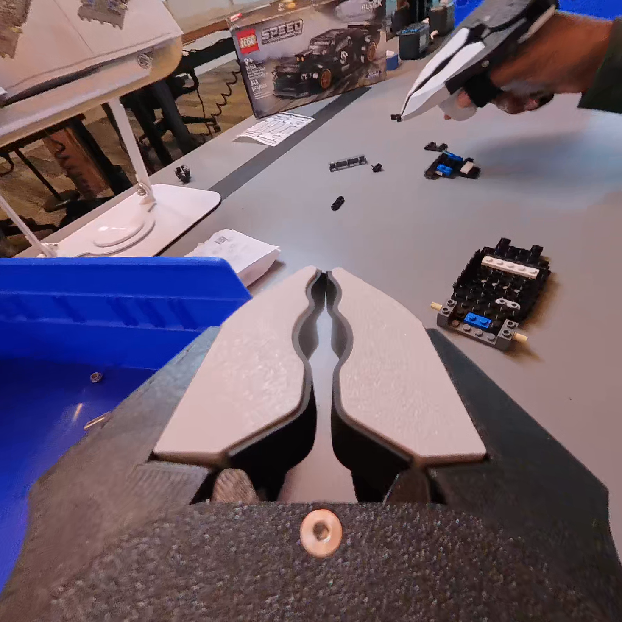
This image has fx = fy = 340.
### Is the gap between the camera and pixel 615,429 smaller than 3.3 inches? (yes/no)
No

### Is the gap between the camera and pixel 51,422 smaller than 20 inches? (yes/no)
Yes

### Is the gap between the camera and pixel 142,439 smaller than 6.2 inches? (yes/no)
Yes

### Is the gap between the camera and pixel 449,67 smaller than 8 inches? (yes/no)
No

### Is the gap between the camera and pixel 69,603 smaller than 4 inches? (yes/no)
Yes

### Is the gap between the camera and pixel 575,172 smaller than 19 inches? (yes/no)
Yes

